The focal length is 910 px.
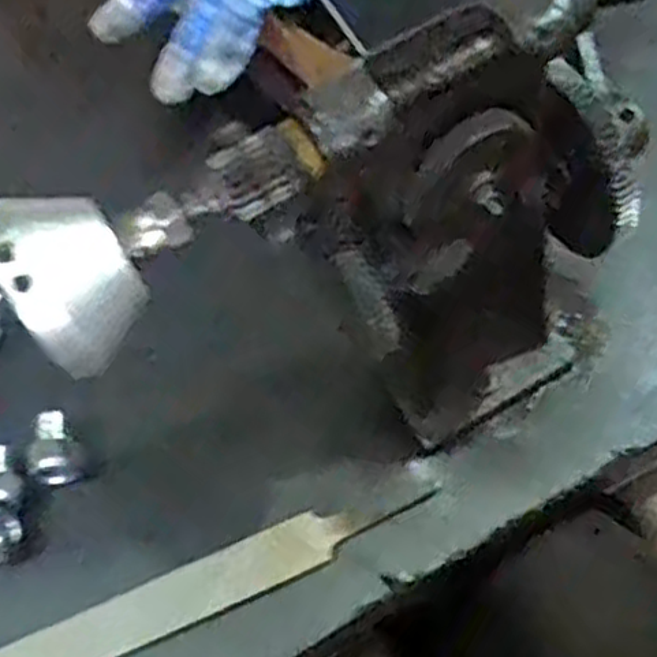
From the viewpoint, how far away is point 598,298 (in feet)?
1.394

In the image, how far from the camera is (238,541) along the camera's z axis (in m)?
0.389

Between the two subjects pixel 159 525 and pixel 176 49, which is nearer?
pixel 159 525

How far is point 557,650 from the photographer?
400 millimetres

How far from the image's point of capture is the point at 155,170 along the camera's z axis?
613 mm

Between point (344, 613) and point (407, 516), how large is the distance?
49mm

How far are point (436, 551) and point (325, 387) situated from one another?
0.294ft

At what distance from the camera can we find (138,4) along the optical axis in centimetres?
50.6

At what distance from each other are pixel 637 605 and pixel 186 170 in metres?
0.386

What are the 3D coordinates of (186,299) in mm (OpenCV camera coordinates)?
(-63, -12, 417)

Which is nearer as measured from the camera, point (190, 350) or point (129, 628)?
point (129, 628)

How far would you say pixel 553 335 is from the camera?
412mm

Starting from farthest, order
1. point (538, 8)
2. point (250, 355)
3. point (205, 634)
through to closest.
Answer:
1. point (250, 355)
2. point (205, 634)
3. point (538, 8)

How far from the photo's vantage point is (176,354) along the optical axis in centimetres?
41.7

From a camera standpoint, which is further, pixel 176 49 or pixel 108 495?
pixel 176 49

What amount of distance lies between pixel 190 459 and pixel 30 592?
0.090 m

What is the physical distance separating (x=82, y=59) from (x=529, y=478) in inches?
15.23

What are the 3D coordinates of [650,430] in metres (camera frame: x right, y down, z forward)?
(0.144, 0.046, 0.394)

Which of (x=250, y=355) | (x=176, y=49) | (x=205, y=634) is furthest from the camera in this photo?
(x=176, y=49)

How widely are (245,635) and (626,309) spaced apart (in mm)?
229

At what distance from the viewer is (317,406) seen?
41.3 centimetres

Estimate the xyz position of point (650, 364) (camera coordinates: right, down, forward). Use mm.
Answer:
(149, 16, 410)

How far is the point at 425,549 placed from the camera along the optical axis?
1.237 feet
